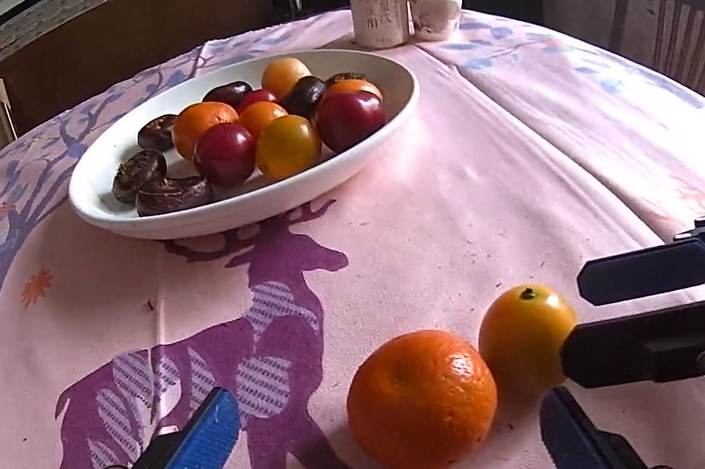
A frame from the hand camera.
**Were the small red tomato at (226, 146) exchanged with an item placed at the very middle of the picture, in which direction, left or right, would the item be carried?**
left

**If this image were split down the middle into two tiles, which tile would hold the small red tomato at (226, 146), left or right?**
left

**Suppose a depth-based mist overlay is applied to the picture. Which of the orange fruit at (422, 397) or the small red tomato at (226, 146) would be hidden more by the mist?**
the small red tomato

